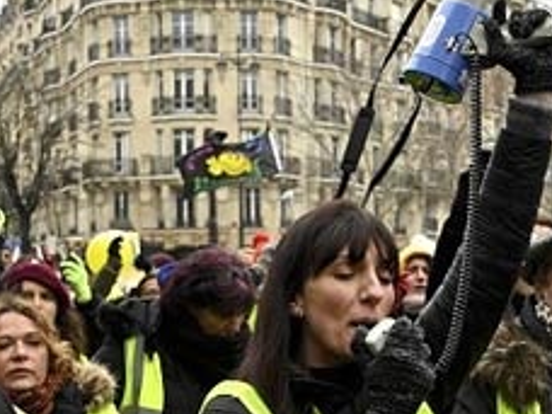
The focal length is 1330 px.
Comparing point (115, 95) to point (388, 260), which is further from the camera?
point (115, 95)

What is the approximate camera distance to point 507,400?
3.22 metres

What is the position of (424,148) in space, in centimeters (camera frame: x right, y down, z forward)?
(691, -269, 6166)

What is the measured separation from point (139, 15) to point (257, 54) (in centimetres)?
700

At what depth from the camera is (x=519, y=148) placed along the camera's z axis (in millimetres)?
2889

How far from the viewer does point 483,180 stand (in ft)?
9.62

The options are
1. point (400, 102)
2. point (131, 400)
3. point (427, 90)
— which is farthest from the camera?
point (400, 102)

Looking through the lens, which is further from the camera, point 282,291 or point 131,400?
point 131,400

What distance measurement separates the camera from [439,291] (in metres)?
3.03

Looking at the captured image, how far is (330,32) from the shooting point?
253 feet

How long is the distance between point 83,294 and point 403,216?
68008 millimetres

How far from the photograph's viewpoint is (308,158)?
247ft

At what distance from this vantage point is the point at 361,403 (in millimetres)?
2654

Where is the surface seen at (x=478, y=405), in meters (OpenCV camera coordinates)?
(0.50, 0.49, 3.27)

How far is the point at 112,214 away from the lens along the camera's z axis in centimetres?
7559

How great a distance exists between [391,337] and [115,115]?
73238 mm

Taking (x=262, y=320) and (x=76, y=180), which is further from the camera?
(x=76, y=180)

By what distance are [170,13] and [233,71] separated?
4.81m

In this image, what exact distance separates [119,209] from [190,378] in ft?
234

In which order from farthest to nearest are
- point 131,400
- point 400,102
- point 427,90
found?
point 400,102, point 131,400, point 427,90

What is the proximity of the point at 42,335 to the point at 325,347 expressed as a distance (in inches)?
62.4

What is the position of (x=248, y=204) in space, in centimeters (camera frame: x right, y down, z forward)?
(-149, -12, 7190)

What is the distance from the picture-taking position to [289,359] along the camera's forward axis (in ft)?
9.05
